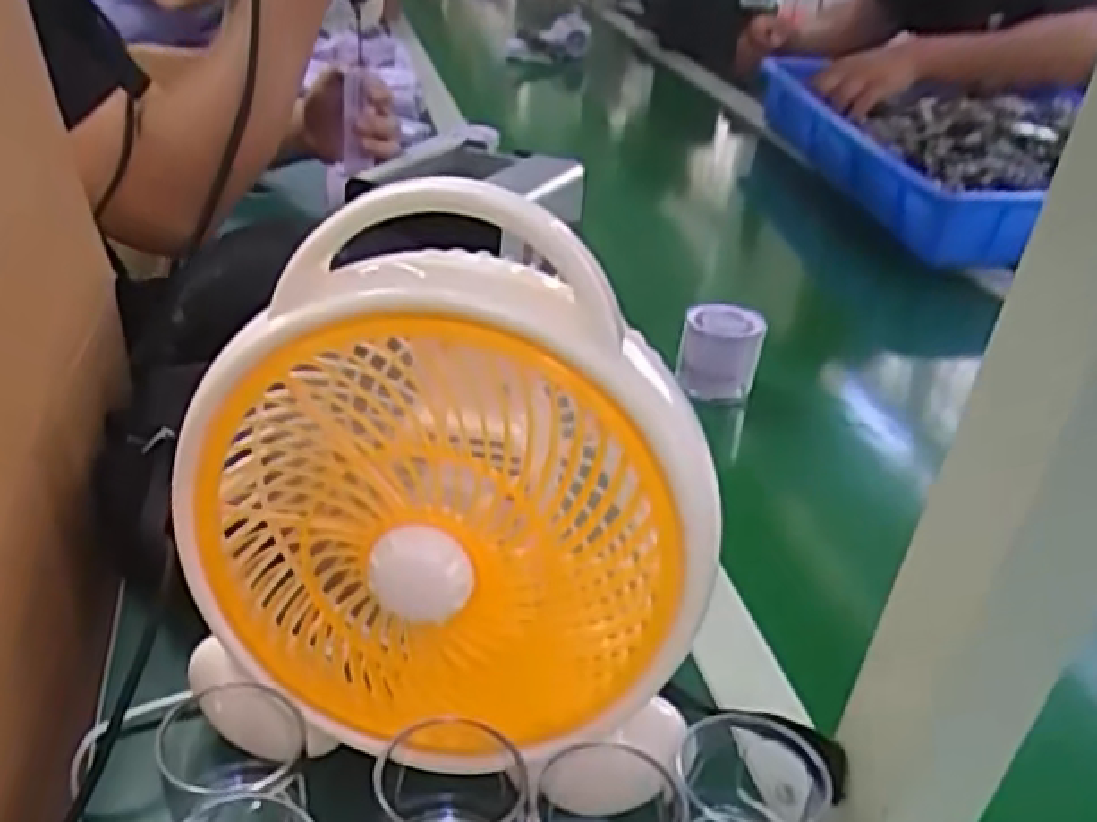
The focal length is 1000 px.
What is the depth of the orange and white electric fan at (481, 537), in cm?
40.2
